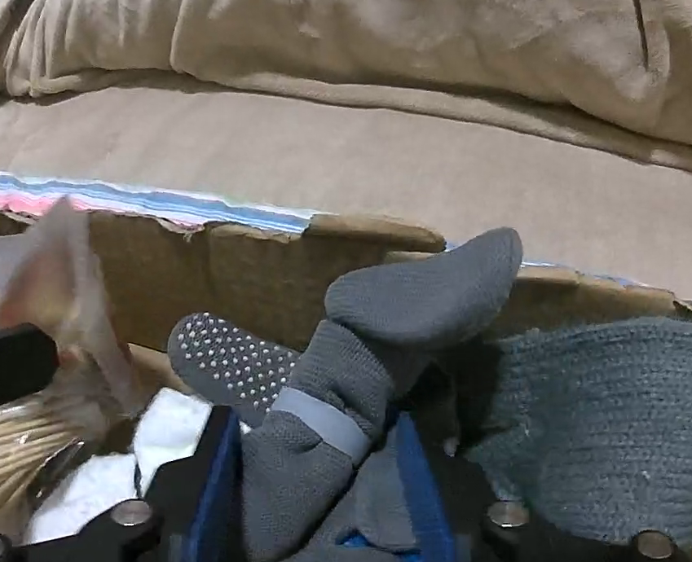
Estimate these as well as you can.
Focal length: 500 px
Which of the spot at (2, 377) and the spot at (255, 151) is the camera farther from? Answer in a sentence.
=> Given the spot at (2, 377) and the spot at (255, 151), the farther one from the lens is the spot at (255, 151).
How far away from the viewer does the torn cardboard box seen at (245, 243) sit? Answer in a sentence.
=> The torn cardboard box seen at (245, 243) appears at a camera distance of 128 millimeters.
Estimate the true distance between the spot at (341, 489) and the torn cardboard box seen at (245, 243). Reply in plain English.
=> Straight-line distance, the spot at (341, 489) to the torn cardboard box seen at (245, 243): 66 millimeters.
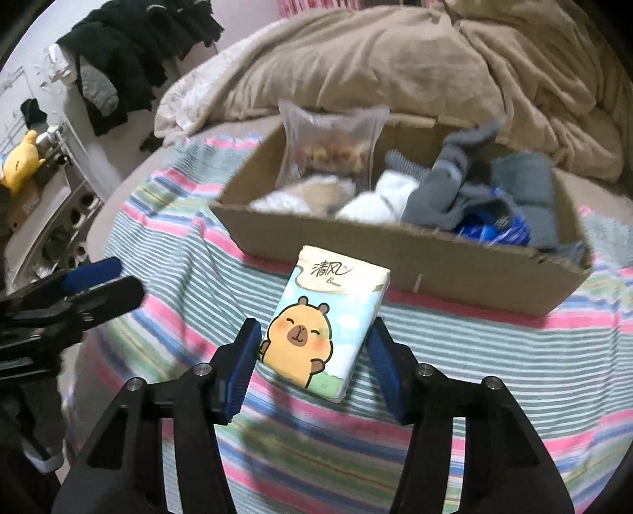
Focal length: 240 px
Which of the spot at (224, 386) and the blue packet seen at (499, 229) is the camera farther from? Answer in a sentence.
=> Given the spot at (224, 386) and the blue packet seen at (499, 229), the farther one from the lens is the blue packet seen at (499, 229).
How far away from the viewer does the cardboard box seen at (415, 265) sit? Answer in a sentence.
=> The cardboard box seen at (415, 265) appears at a camera distance of 125 millimeters.
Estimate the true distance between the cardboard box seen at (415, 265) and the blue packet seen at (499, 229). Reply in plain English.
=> Straight-line distance, the cardboard box seen at (415, 265) to the blue packet seen at (499, 229): 62 millimeters.
